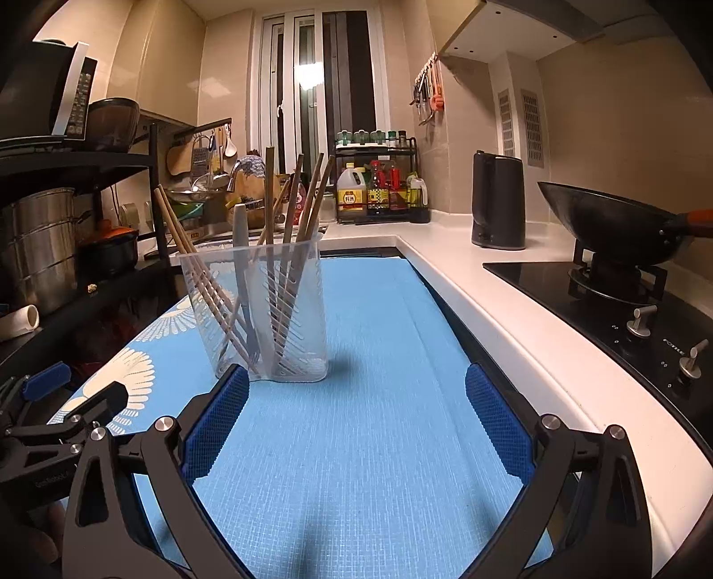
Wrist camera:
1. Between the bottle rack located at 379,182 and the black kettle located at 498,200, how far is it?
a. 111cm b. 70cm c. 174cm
b
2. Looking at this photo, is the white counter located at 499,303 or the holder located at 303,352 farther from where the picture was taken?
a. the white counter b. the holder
a
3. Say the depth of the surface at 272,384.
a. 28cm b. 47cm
a
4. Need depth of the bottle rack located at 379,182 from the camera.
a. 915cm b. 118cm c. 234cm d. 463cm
b
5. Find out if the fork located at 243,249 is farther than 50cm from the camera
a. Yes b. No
b
